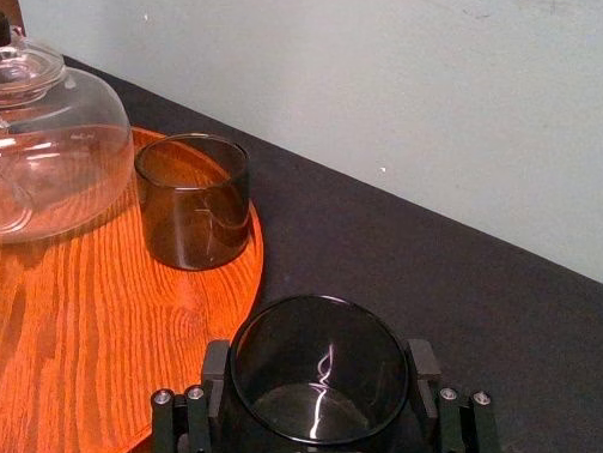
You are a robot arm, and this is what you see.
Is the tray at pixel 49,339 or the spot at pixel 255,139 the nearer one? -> The tray at pixel 49,339.
